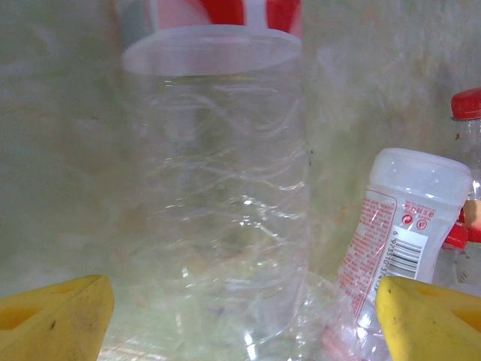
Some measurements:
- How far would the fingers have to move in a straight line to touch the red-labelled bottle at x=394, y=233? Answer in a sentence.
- The gap between the jaw tips and the red-labelled bottle at x=394, y=233 is about 11.7 centimetres.
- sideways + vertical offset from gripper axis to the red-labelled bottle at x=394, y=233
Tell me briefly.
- Move 8.8 centimetres to the right and 3.8 centimetres down.
